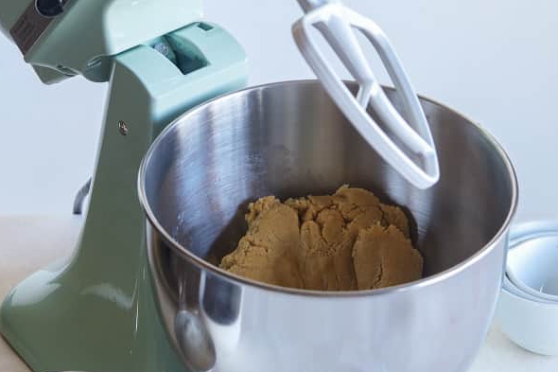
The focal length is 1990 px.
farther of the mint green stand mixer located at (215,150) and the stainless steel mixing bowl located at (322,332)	The mint green stand mixer
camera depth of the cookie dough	1.24 meters
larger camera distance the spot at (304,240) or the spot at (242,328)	The spot at (304,240)
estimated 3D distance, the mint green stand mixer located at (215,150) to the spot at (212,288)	0.18 meters
